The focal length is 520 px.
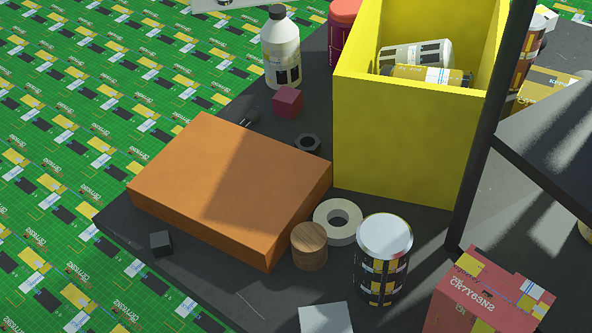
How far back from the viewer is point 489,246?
0.705 metres

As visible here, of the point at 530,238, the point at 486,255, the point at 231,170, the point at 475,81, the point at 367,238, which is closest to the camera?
the point at 486,255

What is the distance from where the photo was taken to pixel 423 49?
2.632ft

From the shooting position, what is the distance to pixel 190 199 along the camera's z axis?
747 mm

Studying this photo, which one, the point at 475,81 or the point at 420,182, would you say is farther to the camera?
the point at 475,81

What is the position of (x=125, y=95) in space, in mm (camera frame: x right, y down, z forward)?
(-772, -322, 2369)

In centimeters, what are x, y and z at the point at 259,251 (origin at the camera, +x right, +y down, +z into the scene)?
(-4.7, 11.1, 68.4)

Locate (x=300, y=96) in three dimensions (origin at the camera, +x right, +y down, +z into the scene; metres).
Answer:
(0.007, -0.122, 0.912)

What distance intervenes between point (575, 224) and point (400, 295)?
0.885ft

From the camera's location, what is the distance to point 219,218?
28.46 inches

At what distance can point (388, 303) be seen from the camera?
668 millimetres

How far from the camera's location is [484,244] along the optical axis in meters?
0.708

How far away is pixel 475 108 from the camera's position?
2.032 feet

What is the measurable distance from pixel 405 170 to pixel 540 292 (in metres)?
0.282

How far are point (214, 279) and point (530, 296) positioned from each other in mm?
404

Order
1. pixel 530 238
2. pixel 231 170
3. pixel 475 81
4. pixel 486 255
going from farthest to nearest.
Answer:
pixel 475 81 > pixel 231 170 > pixel 530 238 > pixel 486 255

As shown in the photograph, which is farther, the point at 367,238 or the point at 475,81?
the point at 475,81

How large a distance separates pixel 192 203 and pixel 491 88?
43.1 cm

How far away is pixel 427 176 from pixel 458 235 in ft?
0.302

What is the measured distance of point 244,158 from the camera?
795 mm

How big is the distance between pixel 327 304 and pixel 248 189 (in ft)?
0.708

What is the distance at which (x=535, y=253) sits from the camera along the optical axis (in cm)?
69.5

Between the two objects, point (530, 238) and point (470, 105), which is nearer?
point (470, 105)
